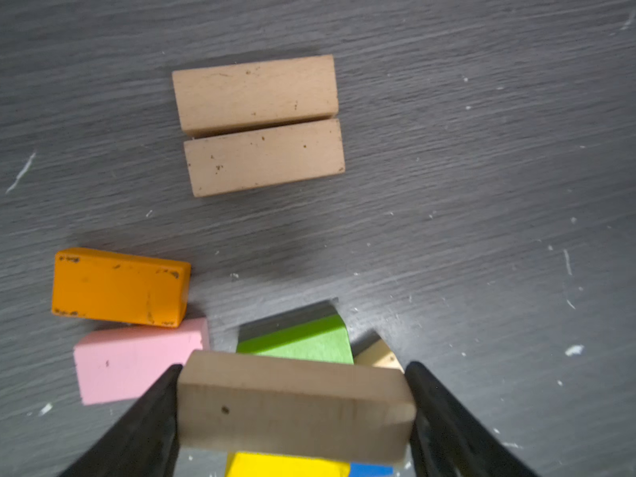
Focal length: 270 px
Sliding a ruler held flat across the picture from its top edge downward, which of the orange block at x=108, y=285 or the pink wooden block at x=124, y=358 does the ruler reach first? Format: JSON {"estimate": "the orange block"}
Suppose two grippers wait at opposite side edges of the image. Which one, right or left, has the longer reach to the orange block at x=108, y=285? Format: JSON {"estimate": "right"}
